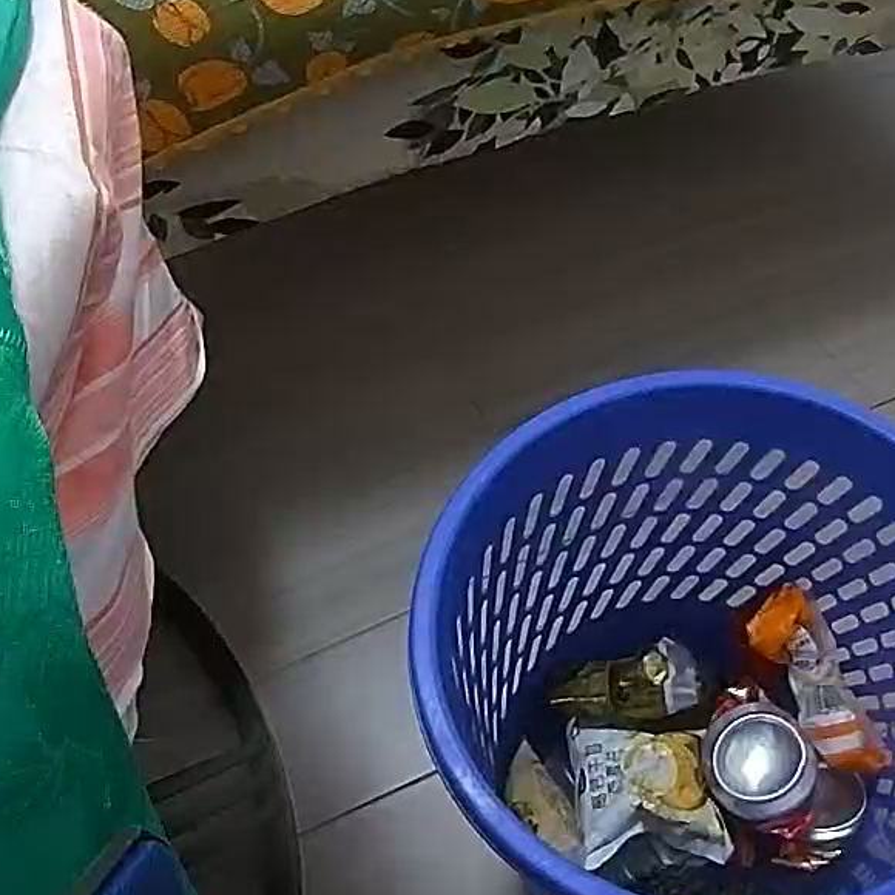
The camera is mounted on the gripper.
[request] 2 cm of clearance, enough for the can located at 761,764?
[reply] No
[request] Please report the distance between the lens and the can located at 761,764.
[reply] ~48.4 cm
